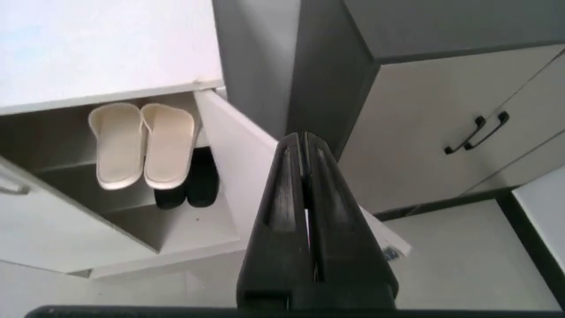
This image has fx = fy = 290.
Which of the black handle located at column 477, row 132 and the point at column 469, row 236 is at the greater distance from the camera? the point at column 469, row 236
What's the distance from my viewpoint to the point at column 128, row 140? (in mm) 525 millimetres
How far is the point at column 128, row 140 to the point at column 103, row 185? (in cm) 9.1 centimetres
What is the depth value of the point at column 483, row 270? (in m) 1.081 metres
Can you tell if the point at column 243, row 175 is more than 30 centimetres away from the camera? yes
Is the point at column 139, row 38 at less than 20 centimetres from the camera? no
